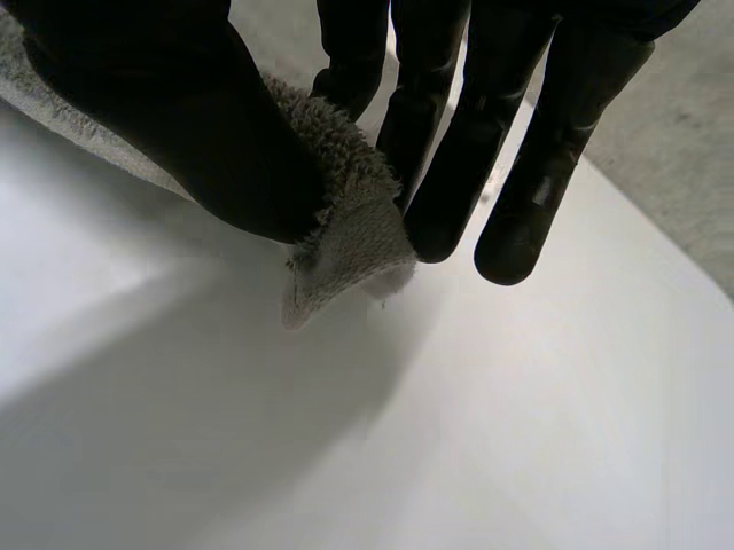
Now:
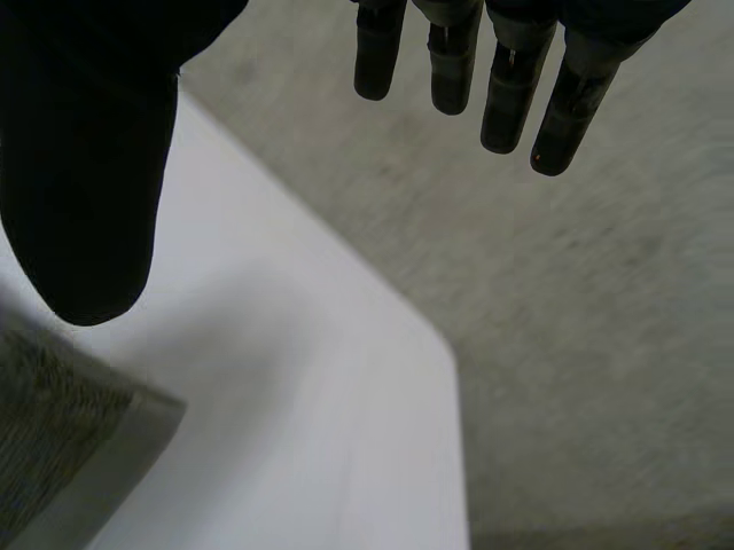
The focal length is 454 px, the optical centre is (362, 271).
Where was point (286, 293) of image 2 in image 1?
[591, 227]
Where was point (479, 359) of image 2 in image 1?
out of view
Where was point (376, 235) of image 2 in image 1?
[661, 186]
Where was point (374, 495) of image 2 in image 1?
[693, 402]
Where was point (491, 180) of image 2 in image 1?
out of view
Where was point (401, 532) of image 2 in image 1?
[721, 440]
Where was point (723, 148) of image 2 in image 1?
out of view
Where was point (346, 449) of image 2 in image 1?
[664, 359]
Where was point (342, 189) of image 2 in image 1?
[628, 140]
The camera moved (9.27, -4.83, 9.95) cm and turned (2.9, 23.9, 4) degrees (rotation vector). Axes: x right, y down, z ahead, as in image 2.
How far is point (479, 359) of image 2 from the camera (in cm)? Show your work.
Same point in image 1: out of view, so can't triangulate
Depth ~ 64.0 cm
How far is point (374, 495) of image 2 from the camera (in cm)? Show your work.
Same point in image 1: (693, 402)
Lens distortion: small
Corrected for the turn = (693, 402) rotated by (-2.9, -23.9, -4) degrees = (470, 388)
Shift in y = 388 - 495 = -107 px
Pixels from centre = 388 - 271 = 117 px
Depth = (focal length * move down - pixels from centre * move ahead) / shift = (454 * (-4.83) - 117 * 9.95) / (-107) = (-2192.82 - 1164.15) / (-107) = -3356.97 / (-107) = 31.4 cm
